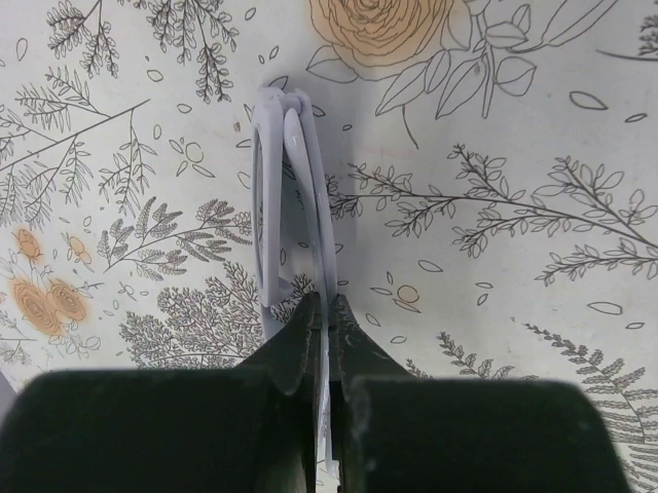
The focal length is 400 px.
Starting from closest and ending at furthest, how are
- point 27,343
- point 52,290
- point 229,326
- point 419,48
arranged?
1. point 419,48
2. point 229,326
3. point 52,290
4. point 27,343

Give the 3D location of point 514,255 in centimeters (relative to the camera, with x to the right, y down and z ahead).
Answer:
(5.5, 0.1, 11.9)

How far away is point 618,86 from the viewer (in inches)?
3.63

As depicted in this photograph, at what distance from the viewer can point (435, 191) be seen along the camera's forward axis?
12.0cm

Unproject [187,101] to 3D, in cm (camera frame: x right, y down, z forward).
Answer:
(-5.1, -5.3, 14.1)

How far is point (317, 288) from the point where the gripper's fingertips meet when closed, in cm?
0.6

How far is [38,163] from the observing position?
191mm

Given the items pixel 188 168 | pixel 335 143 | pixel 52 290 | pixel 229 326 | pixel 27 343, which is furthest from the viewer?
pixel 27 343

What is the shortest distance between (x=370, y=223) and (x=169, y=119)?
8.5cm

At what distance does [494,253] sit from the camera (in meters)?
0.122

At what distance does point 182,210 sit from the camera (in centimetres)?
16.6

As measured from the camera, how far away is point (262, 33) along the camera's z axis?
12.0cm

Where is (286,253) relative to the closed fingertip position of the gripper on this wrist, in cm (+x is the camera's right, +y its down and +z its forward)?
(-1.5, -1.8, 0.5)

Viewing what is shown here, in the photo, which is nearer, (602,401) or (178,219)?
(602,401)

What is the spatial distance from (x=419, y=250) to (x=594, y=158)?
0.054 meters

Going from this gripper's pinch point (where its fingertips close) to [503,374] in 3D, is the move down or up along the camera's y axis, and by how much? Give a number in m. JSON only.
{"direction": "down", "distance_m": 0.024}

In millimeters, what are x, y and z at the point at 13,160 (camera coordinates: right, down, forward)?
(-158, -45, 198)

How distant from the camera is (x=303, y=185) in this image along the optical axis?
12.1cm

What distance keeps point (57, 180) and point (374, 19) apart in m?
0.169

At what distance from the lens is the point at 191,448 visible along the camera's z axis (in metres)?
0.030

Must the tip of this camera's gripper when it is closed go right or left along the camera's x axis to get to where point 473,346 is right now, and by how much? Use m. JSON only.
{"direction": "right", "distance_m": 0.052}

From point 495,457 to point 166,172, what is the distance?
6.29 inches

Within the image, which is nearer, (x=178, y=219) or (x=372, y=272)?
(x=372, y=272)

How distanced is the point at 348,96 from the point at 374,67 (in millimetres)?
11

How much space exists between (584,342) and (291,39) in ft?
0.420

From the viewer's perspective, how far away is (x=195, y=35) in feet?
0.421

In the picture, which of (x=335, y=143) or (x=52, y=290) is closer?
(x=335, y=143)
